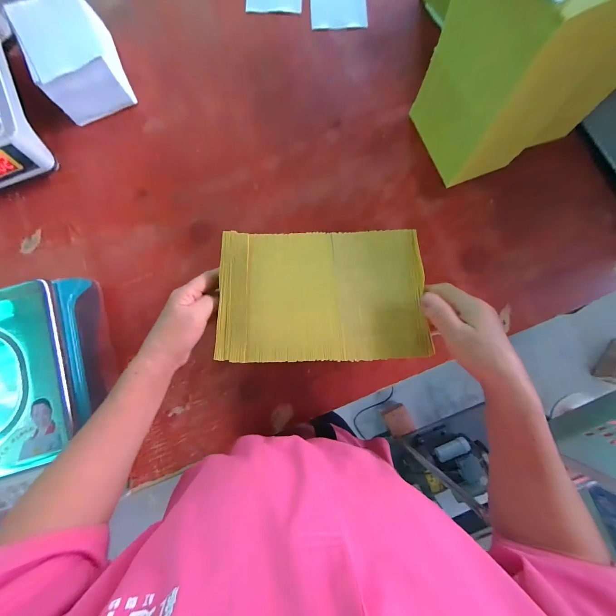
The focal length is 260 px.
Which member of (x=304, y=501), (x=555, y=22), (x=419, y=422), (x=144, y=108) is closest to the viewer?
(x=304, y=501)

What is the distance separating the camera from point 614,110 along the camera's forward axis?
474 mm

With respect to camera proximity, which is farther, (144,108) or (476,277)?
(144,108)

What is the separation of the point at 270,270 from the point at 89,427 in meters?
0.249

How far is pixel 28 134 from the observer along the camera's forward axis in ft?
1.353

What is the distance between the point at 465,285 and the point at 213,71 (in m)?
0.605

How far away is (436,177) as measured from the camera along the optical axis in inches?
18.25

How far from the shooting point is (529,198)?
44.6 centimetres

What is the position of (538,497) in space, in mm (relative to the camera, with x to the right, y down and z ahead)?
(233, 191, 263)

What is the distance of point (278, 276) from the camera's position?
32.5cm

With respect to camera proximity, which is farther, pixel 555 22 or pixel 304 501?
pixel 555 22

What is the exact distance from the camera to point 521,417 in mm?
260

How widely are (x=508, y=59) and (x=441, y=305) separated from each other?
0.937ft

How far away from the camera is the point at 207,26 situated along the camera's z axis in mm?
504

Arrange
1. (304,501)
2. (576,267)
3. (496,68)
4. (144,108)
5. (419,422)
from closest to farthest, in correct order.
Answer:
(304,501), (496,68), (576,267), (144,108), (419,422)

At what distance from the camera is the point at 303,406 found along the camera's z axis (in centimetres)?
41.2

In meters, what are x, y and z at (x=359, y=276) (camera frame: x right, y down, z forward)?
(0.064, -0.039, 0.326)

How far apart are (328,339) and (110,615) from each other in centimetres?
25.4

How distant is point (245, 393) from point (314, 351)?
173mm

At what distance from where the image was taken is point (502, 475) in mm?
291

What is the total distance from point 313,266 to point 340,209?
7.30 inches

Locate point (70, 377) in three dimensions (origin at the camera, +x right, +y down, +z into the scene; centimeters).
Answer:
(-30.4, 8.9, 33.4)

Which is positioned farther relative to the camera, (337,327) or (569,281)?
(569,281)
